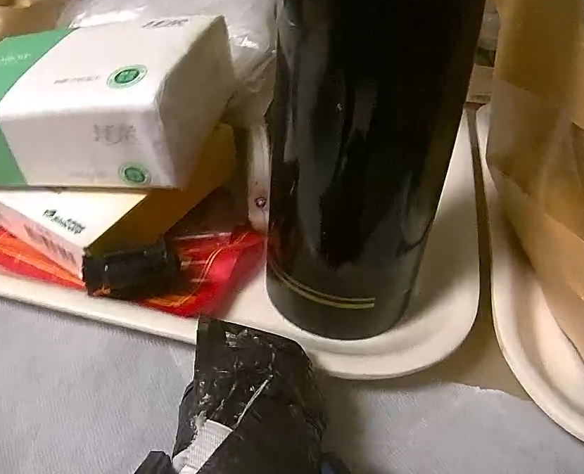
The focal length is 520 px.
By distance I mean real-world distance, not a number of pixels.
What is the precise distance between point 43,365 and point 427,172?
163mm

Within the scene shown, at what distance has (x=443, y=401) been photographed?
18.9 cm

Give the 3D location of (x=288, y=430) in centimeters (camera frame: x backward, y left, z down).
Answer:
(-12.8, 0.0, 4.9)

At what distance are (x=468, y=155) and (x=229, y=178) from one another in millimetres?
161

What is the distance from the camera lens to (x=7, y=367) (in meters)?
0.189

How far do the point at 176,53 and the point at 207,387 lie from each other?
137 mm

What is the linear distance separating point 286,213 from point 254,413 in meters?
0.089

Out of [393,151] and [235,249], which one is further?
[235,249]

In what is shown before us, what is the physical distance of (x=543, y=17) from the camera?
0.543 feet

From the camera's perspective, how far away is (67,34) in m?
0.240

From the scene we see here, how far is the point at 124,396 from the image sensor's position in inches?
7.19

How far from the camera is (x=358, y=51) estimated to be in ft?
0.485

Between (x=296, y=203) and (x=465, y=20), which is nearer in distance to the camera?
(x=465, y=20)

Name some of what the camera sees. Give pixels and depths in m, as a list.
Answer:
- black flask (378, 95): 0.155 m

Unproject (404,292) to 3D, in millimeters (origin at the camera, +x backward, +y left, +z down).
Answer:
(-207, -45, 21)

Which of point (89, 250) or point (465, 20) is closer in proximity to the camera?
point (465, 20)

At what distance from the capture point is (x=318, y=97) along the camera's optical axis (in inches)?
6.48

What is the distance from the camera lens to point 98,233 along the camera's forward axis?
20.7 cm
